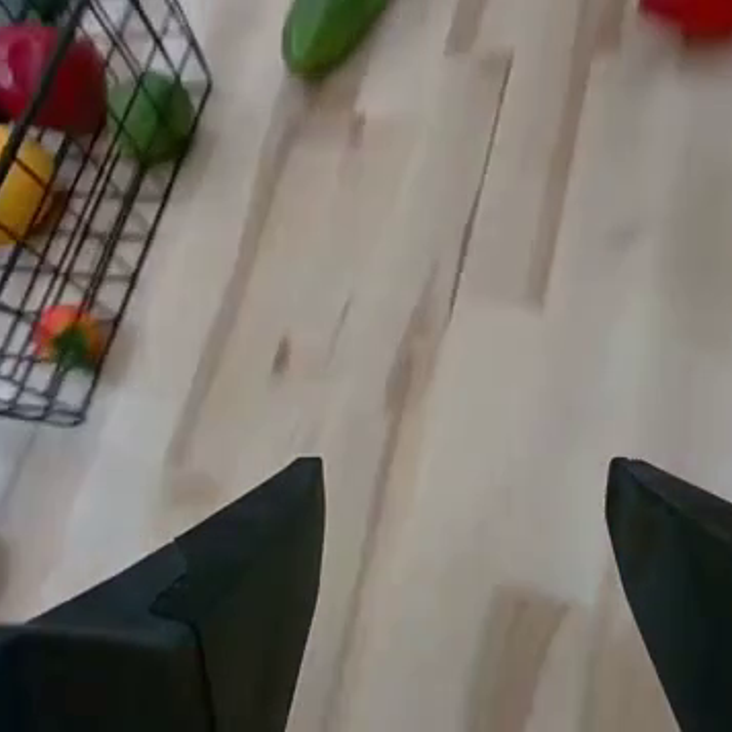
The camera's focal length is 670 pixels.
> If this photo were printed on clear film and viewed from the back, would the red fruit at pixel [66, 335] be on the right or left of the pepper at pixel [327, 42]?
right
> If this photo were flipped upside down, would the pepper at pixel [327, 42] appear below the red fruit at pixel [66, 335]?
yes
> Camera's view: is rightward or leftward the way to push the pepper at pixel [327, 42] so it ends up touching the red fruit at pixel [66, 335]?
leftward
